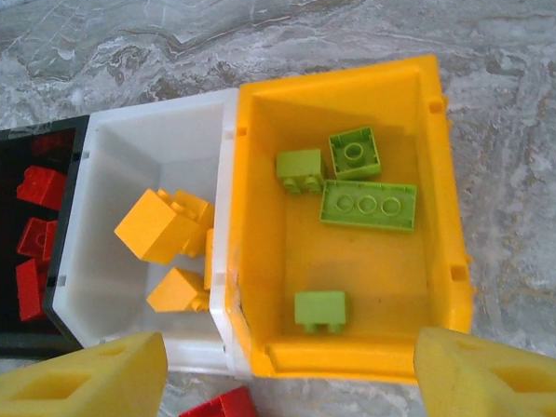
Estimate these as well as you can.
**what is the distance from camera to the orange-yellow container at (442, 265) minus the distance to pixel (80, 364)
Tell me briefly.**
The gap is 10.2 centimeters.

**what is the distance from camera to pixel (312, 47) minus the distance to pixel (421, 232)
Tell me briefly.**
The gap is 7.6 centimeters.

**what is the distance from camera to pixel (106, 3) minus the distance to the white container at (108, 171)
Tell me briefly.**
The gap is 16.2 centimeters.

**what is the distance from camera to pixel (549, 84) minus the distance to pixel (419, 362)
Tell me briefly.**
The gap is 16.1 centimeters.

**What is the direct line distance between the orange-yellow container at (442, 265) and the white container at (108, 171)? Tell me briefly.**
It comes to 23.5 centimeters.

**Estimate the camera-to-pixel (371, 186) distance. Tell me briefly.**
Pixel (371, 186) sits about 25.7 centimeters away.

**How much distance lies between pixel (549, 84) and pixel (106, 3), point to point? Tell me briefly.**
I get 46.4 centimeters.

